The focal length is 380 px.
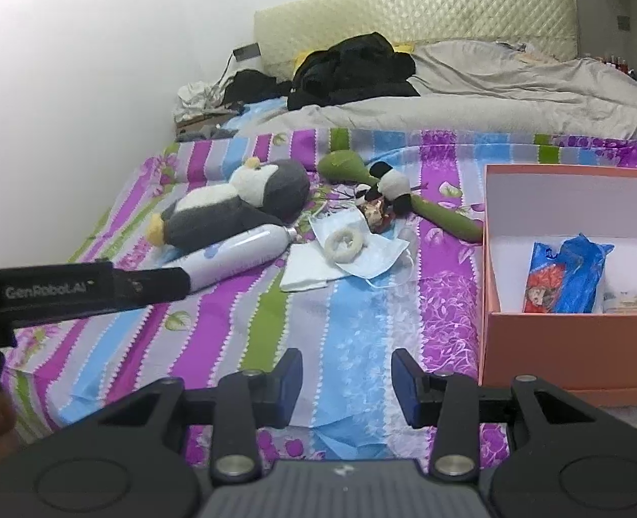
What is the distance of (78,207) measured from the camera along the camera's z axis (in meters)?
1.313

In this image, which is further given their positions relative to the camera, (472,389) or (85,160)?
(85,160)

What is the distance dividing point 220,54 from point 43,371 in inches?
87.11

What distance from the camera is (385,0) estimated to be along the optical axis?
168.4cm

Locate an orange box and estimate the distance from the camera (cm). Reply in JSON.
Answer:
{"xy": [608, 344], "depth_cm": 21.9}

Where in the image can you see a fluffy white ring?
(344,246)

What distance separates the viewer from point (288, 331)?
1.530 feet

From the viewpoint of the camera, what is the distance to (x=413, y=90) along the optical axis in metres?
1.082

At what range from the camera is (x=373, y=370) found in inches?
15.22

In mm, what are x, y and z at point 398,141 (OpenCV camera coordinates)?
(182, -272, 820)

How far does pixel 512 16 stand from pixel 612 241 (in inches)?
68.96

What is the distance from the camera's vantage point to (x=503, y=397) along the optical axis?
0.286ft

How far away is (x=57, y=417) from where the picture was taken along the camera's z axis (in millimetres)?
448

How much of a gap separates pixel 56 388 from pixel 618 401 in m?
0.734

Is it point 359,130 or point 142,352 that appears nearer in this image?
point 142,352

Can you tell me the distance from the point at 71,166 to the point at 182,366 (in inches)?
50.40

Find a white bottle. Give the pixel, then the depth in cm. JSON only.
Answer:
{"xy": [234, 259], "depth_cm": 59.9}

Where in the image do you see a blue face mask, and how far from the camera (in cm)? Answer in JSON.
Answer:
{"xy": [381, 253], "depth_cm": 55.0}

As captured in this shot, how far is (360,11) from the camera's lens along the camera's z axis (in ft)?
5.727

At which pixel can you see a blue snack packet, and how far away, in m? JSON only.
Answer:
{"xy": [568, 279], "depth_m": 0.364}

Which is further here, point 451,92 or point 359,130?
point 451,92

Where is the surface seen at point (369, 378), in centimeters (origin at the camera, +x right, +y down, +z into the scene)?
(5.3, 12.5, 37.7)

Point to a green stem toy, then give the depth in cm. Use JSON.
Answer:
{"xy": [446, 220], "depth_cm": 56.5}
